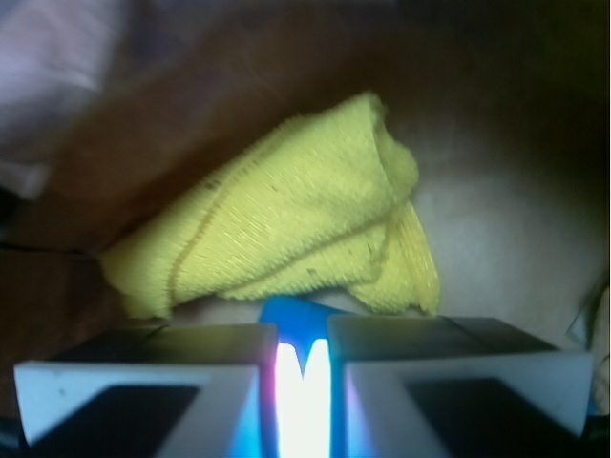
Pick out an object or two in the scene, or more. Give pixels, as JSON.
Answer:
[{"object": "yellow cloth", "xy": [296, 239]}]

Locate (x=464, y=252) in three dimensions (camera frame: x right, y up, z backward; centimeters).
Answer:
(6.6, -0.7, -11.7)

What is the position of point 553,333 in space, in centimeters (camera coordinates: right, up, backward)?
(9.5, -3.6, -10.5)

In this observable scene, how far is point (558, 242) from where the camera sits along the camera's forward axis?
10.9 cm

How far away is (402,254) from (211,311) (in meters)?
0.082

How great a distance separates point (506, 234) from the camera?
114 millimetres

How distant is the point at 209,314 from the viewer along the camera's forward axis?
135 millimetres

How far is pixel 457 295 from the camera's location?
0.116 m

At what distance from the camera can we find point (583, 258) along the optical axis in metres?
0.106

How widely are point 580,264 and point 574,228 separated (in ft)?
0.044

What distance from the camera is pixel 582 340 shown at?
0.102 m

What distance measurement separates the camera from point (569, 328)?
104mm

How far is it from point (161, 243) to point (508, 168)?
12.7 centimetres

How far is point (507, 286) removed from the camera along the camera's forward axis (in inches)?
4.40
